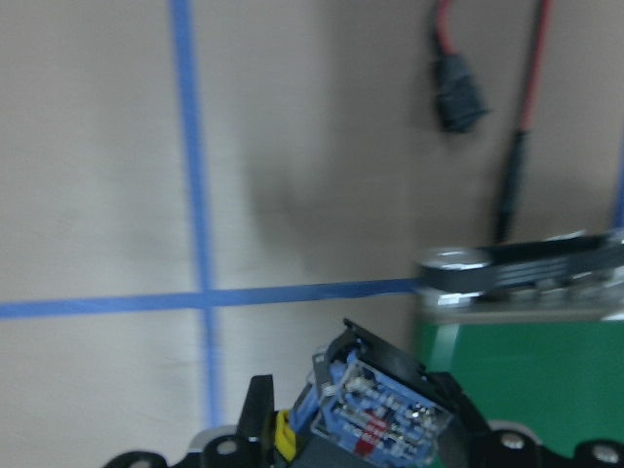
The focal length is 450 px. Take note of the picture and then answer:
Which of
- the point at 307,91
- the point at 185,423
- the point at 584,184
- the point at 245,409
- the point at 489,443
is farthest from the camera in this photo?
the point at 185,423

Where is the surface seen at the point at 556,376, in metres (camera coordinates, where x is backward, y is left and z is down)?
(-0.208, -0.112, 0.065)

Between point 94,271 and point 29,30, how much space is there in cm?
12.8

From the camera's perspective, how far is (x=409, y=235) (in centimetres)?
25.5

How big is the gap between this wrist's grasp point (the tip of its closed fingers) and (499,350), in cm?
8.3

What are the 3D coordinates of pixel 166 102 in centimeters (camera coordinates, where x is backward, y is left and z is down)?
(-23.4, 7.7, -6.9)

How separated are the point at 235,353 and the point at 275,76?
0.160m

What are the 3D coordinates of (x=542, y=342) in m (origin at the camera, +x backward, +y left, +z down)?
(-0.205, -0.103, 0.048)

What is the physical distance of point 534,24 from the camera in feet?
0.760

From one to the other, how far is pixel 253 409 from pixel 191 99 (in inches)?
6.55

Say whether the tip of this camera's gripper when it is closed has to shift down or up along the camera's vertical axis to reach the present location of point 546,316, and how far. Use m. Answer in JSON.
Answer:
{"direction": "up", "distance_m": 0.021}

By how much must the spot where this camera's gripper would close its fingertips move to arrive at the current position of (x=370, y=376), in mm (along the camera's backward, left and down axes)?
(29, -4, -16)

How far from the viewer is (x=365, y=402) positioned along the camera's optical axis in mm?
129

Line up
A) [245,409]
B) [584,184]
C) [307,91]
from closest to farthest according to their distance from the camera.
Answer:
[245,409]
[307,91]
[584,184]

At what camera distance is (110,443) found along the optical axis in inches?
11.30

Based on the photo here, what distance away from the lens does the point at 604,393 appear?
21.1 cm

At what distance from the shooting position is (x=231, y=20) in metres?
0.225

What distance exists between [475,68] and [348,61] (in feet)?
0.219

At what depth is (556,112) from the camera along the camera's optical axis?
24.4 cm

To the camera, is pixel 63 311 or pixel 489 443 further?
pixel 63 311

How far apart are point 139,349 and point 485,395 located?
193mm

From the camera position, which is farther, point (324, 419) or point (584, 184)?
point (584, 184)

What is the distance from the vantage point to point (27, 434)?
28.3cm

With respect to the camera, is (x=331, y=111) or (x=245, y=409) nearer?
(x=245, y=409)

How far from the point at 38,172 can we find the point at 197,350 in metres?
0.132

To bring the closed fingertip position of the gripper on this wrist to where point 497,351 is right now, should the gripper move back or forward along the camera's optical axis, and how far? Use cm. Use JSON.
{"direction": "forward", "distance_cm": 4.3}

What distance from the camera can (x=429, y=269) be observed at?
0.207 metres
